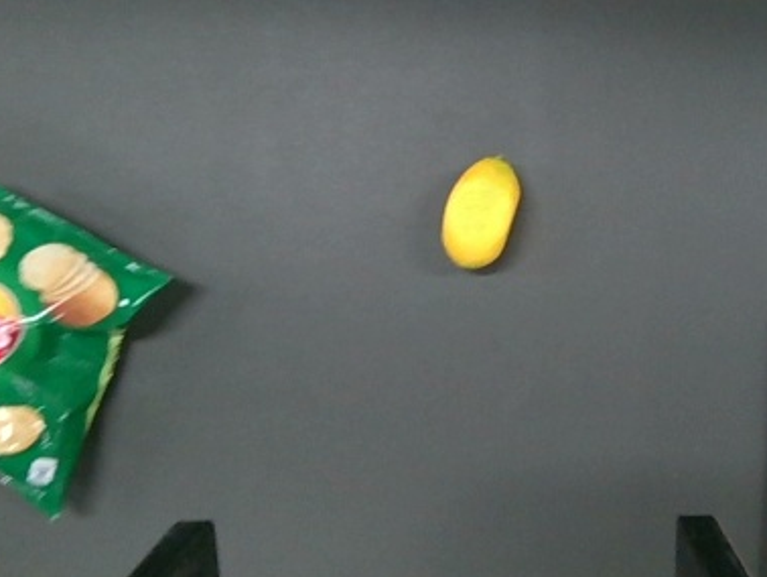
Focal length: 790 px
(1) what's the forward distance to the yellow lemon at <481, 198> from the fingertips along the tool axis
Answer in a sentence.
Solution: Along the gripper's pointing direction, the yellow lemon at <481, 198> lies ahead of the fingertips by 41 cm.
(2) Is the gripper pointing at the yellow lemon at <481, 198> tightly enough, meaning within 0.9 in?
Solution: No.
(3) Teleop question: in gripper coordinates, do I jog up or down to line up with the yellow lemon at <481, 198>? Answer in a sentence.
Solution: To aim directly at the yellow lemon at <481, 198>, the end effector must shift, in its own frame, up.
